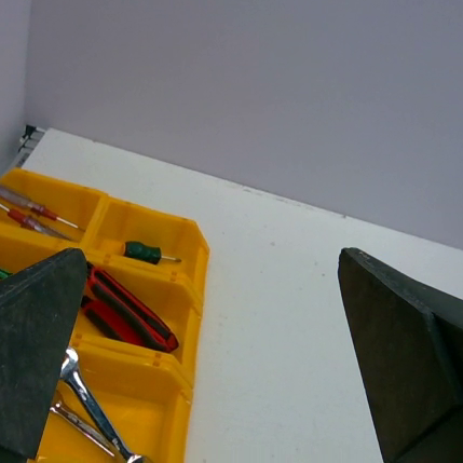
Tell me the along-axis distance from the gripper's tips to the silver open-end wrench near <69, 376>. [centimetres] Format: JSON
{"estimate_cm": 5.5}
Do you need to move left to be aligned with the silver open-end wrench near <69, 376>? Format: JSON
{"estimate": true}
